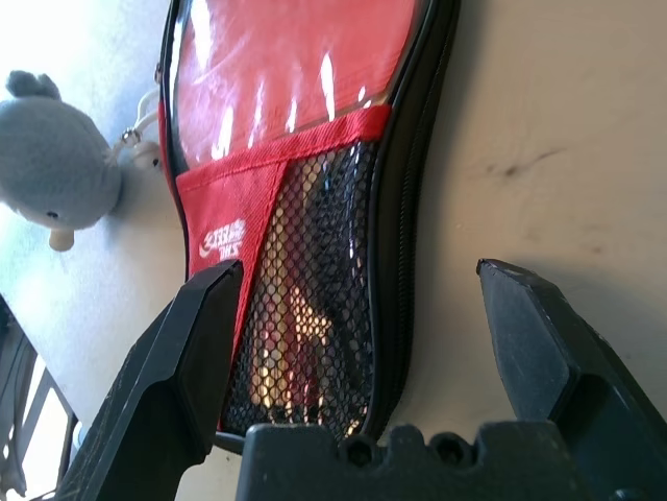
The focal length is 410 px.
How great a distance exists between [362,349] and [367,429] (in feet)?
0.084

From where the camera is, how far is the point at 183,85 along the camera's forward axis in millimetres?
222

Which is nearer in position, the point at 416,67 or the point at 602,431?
the point at 602,431

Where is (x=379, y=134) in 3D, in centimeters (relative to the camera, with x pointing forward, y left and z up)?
(14.1, -1.8, 4.0)

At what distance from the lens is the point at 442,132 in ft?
0.469

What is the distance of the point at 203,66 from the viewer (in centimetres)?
21.3

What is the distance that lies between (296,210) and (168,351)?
0.084 m

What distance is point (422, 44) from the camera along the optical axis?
142 millimetres

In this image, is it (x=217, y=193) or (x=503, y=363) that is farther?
(x=217, y=193)

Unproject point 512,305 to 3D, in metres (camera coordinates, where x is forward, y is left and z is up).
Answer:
(0.100, -0.045, -0.014)

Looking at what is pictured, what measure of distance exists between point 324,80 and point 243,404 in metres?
0.130

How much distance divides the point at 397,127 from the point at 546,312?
0.262 feet

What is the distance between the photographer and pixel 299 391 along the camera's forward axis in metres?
0.146

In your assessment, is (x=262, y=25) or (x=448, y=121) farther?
(x=262, y=25)

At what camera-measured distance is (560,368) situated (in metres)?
0.078

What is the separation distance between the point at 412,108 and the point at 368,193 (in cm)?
3.5

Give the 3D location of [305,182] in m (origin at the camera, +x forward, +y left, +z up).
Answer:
(0.154, 0.008, 0.026)

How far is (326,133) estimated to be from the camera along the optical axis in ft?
0.495

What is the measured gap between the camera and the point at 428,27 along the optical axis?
142mm

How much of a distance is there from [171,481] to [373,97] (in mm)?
130

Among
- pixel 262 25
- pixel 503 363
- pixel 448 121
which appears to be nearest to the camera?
pixel 503 363

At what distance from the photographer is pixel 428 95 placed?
5.70 inches

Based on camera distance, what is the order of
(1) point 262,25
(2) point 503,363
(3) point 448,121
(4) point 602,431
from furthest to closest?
(1) point 262,25 > (3) point 448,121 > (2) point 503,363 > (4) point 602,431
